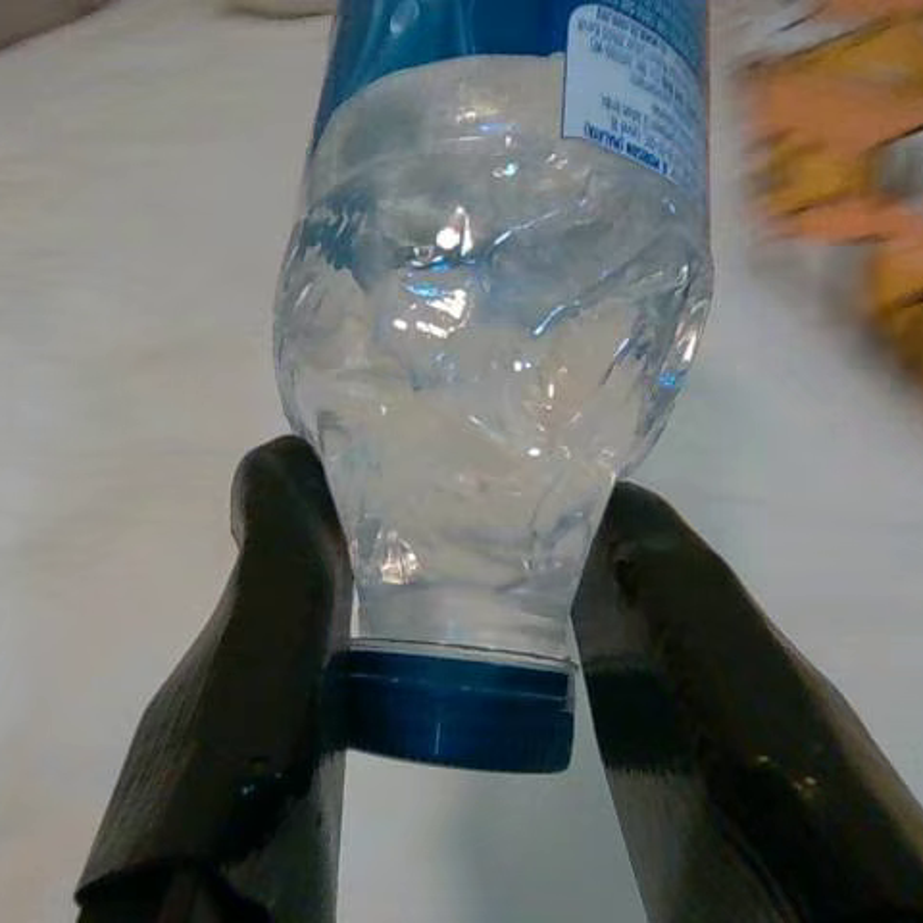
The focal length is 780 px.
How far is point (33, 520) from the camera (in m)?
0.275
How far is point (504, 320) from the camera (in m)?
0.093
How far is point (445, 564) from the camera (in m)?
0.083
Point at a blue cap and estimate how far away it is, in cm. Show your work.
Pixel: (449, 706)
Edges: (449, 765), (461, 656)
Span in the image = sqrt((461 - 449)**2 + (765 - 656)**2) = 110 px
True span ~ 1.1 cm
Distance from the camera = focal length * true span / span in the image = 780 * 1.1 / 110 = 7.8 cm
